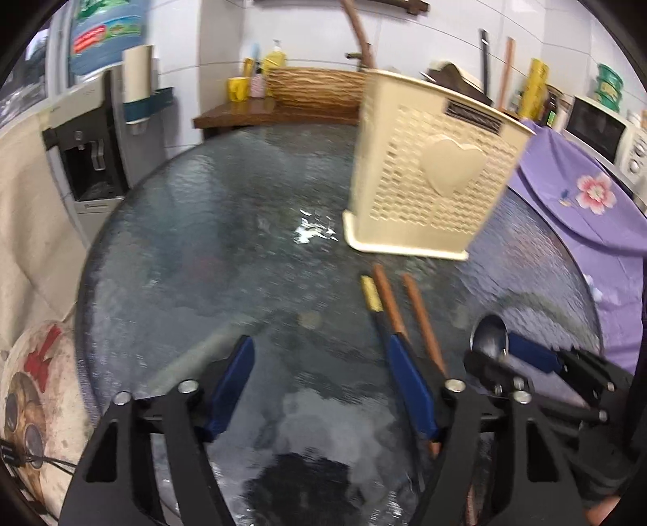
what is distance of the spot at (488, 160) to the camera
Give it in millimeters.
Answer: 148 mm
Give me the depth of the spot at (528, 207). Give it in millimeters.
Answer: 399 mm
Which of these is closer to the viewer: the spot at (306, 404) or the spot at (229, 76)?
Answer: the spot at (306, 404)
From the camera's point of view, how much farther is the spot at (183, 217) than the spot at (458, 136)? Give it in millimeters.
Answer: 103 mm
